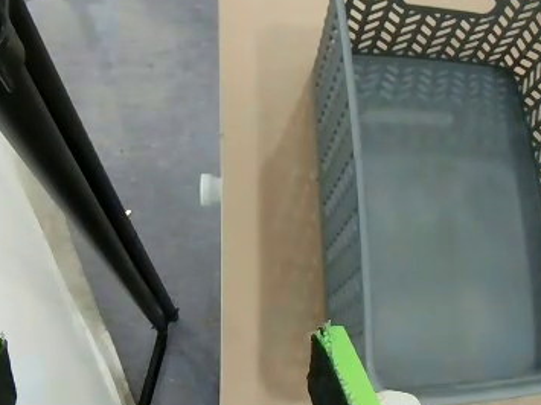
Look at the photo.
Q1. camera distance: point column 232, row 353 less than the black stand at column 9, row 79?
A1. No.

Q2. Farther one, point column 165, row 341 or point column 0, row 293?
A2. Point column 165, row 341.

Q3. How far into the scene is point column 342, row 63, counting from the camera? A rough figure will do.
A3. 34 cm.

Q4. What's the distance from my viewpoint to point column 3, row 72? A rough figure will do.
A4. 19 cm.

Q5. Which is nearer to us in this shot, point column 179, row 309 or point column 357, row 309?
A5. Point column 357, row 309.

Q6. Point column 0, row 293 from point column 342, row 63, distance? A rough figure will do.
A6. 68 cm.

